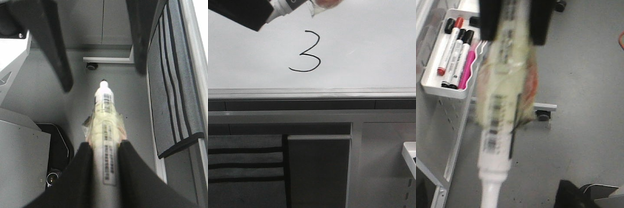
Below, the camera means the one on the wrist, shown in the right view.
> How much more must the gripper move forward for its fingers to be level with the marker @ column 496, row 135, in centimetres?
0.9 centimetres
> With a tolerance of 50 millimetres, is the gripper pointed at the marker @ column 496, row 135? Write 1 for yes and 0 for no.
1
